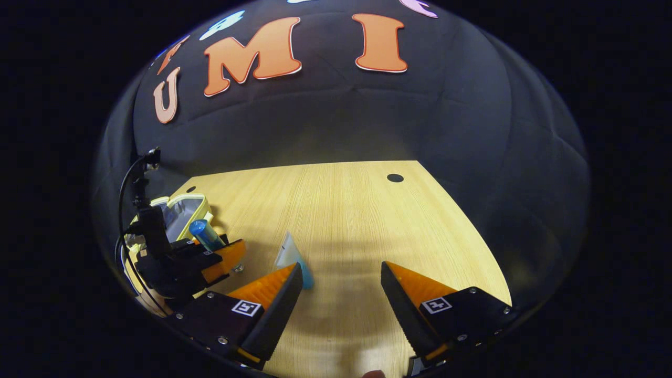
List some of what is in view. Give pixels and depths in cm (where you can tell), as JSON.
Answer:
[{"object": "tube", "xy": [291, 257], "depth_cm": 17.8}, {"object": "suitcase", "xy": [181, 212]}, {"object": "wooden table", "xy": [346, 210], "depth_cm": 38.8}]

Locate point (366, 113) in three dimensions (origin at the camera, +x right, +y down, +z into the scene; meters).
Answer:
(0.094, -0.282, 0.467)

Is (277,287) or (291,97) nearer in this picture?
(277,287)

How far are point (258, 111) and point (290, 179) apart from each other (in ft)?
0.925

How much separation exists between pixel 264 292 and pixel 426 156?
2.207 feet

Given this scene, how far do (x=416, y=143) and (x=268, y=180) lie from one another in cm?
54.2

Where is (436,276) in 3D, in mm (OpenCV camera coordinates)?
(168, 160, 216)

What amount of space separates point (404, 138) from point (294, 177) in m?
0.409

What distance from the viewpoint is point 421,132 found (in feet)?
1.654

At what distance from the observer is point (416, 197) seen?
1.329ft

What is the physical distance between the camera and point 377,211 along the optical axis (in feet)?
1.229

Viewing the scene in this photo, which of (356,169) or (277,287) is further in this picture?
(356,169)

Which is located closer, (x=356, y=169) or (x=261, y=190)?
(x=261, y=190)

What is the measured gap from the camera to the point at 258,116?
455 millimetres

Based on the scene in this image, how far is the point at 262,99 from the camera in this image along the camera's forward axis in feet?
1.348

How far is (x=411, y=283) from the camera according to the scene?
0.101 metres

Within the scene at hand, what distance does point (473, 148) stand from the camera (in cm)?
50.0

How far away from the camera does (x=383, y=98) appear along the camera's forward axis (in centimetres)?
42.7
